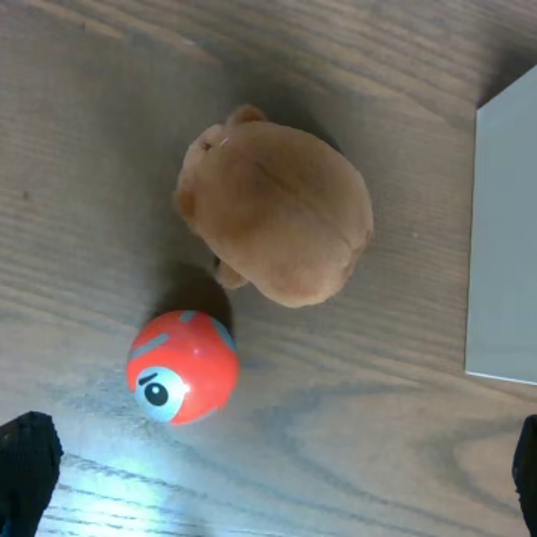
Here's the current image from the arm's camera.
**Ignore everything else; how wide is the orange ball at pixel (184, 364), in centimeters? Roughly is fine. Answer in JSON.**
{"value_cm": 5}

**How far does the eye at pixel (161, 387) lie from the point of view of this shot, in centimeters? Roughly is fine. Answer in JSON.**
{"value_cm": 23}

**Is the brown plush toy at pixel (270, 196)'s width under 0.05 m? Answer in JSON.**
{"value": false}

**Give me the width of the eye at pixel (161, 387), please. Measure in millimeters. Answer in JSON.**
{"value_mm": 25}

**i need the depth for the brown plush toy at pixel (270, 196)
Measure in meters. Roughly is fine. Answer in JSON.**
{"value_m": 0.23}

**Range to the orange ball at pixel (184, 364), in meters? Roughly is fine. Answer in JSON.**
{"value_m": 0.23}

